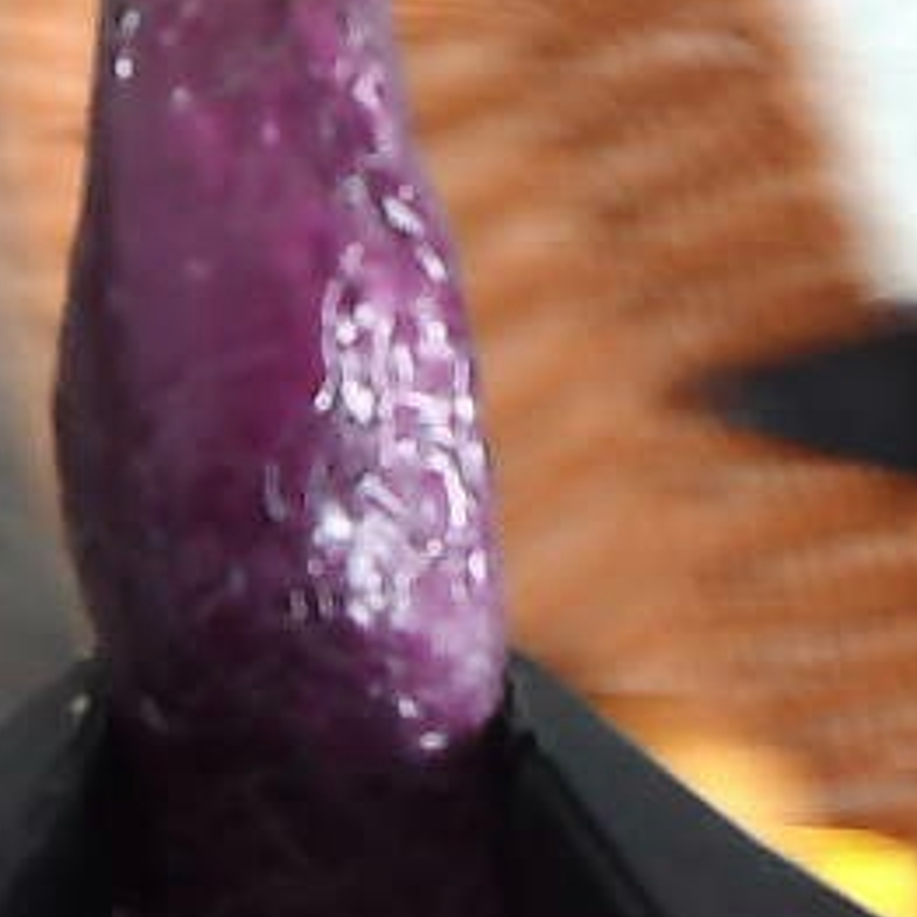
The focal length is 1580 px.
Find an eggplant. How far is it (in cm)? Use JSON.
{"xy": [267, 425], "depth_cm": 10.3}
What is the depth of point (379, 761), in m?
0.108
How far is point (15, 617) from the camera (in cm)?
37.9
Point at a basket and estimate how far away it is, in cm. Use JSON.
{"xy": [624, 152], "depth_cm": 41.3}
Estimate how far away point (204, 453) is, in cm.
10.4
